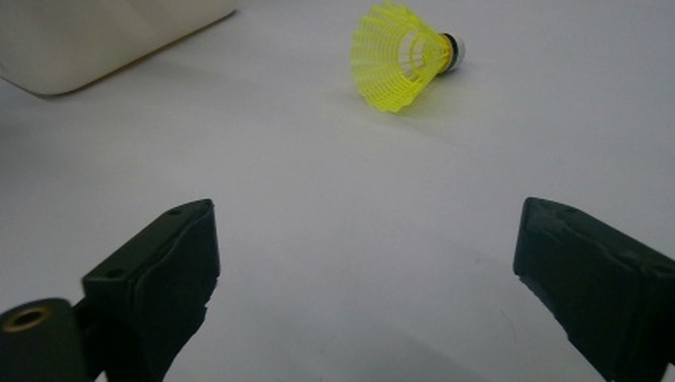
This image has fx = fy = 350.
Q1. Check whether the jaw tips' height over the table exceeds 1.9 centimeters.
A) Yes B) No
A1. A

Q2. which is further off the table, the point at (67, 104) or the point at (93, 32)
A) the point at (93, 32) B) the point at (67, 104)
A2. A

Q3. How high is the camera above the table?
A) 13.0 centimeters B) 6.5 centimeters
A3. A

